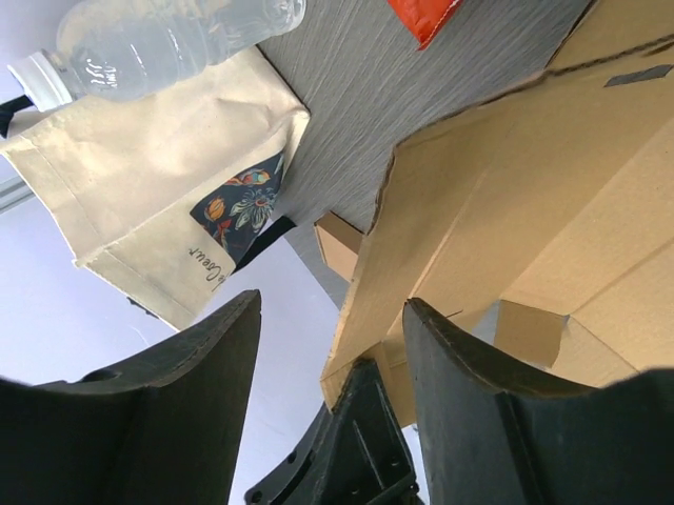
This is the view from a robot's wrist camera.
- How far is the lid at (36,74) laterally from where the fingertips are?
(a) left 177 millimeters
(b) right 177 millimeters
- (a) left 177 millimeters
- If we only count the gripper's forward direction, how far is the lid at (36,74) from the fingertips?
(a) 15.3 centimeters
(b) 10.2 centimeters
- (a) 15.3 centimeters
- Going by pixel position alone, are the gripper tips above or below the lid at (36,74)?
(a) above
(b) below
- (b) below
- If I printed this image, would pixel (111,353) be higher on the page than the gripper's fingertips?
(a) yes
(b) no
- (b) no
